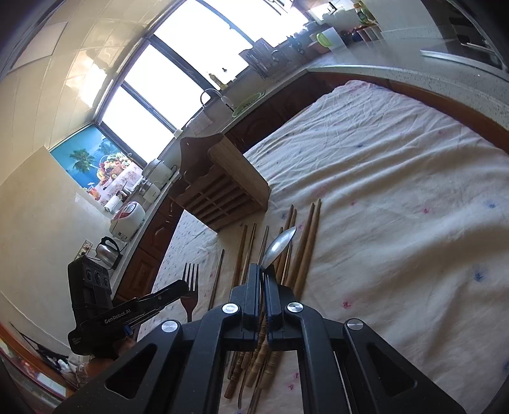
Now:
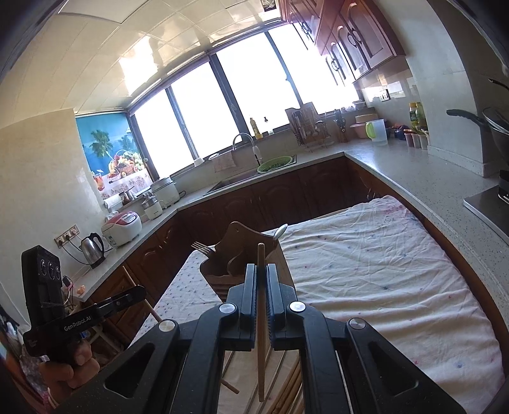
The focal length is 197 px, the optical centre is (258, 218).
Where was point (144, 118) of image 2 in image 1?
[113, 120]
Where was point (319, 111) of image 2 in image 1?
[272, 45]
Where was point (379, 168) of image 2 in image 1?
[339, 64]
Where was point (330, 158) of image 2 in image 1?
[295, 78]
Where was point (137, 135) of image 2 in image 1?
[113, 137]
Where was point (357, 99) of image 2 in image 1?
[306, 21]
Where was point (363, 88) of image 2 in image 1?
[309, 9]
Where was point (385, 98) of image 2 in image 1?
[331, 10]
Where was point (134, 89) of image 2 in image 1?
[93, 99]
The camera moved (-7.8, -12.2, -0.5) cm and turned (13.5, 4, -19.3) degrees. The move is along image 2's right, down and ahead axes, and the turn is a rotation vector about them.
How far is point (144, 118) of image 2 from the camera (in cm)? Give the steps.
Match in image 1: (113, 120)
Lens distortion: too large to triangulate
Depth ≈ 201.5 cm
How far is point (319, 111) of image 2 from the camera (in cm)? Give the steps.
Match in image 1: (272, 45)
Lens distortion: too large to triangulate
Depth ≈ 169.6 cm
